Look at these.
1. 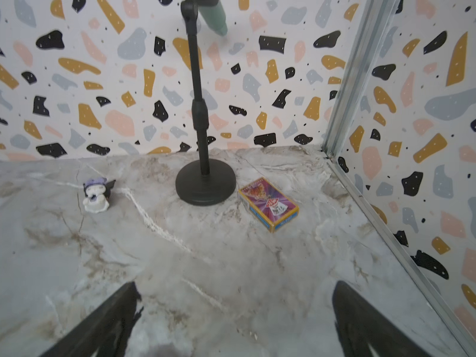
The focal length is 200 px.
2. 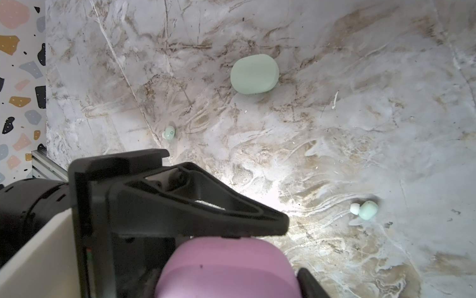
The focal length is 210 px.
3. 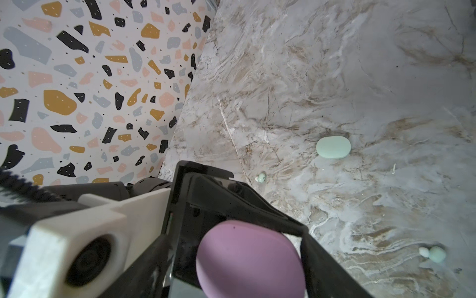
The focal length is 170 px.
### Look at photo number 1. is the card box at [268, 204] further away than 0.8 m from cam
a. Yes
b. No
b

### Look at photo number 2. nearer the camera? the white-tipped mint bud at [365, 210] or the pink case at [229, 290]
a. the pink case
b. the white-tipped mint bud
a

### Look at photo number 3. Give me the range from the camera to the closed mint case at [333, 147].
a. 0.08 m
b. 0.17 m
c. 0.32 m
c

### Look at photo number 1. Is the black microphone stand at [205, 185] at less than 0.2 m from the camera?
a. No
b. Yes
a

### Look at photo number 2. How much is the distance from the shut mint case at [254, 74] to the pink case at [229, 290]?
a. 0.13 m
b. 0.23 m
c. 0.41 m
b

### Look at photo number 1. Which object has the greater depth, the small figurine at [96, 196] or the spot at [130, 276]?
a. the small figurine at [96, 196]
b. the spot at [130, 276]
a

